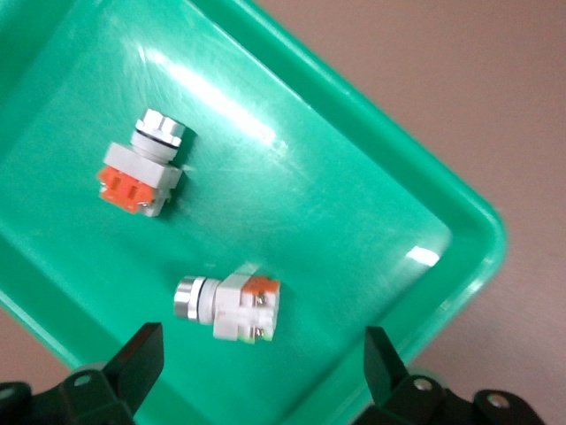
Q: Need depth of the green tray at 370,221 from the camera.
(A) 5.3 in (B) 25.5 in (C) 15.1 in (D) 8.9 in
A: (D) 8.9 in
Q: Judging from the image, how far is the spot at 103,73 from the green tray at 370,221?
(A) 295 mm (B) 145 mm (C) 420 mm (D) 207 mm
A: (D) 207 mm
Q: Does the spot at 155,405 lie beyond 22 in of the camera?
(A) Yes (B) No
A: (B) No
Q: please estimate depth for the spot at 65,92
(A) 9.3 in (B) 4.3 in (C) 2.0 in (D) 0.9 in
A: (A) 9.3 in
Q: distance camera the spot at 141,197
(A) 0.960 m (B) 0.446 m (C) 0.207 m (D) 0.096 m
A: (C) 0.207 m
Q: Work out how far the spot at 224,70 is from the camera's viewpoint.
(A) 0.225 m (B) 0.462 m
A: (A) 0.225 m
